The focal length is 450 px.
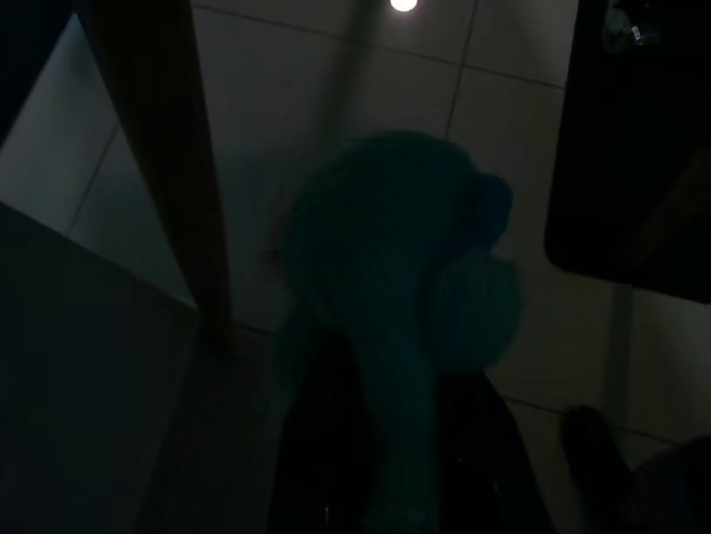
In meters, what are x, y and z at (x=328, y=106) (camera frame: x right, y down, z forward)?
(-0.049, -0.286, 0.785)

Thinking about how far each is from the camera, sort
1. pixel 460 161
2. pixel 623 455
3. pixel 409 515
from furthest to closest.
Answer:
1. pixel 623 455
2. pixel 460 161
3. pixel 409 515

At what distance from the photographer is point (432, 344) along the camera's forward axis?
0.077m

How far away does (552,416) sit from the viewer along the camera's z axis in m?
0.653

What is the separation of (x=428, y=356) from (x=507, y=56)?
884 mm

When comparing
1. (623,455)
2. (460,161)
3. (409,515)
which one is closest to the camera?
(409,515)

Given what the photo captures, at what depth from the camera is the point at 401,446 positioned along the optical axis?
0.234ft

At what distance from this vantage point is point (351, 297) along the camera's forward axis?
0.268 ft

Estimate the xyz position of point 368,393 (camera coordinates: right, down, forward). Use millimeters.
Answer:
(2, 21, 75)

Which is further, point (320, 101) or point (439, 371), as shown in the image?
point (320, 101)

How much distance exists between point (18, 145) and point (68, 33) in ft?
0.719

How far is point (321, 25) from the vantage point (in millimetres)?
814

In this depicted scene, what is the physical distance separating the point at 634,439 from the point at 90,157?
96.0 cm

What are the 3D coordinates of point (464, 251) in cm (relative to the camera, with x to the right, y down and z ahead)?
(2.1, -0.3, 8.5)

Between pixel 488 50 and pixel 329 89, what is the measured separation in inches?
12.03

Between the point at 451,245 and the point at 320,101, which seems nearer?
the point at 451,245

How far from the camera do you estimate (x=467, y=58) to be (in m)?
0.813

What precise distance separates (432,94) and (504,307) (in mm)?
793

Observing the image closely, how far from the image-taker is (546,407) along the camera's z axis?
25.79 inches

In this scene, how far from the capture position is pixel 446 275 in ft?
0.263

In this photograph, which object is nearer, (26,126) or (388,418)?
(388,418)

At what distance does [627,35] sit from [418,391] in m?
0.962

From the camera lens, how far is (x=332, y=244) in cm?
9.3
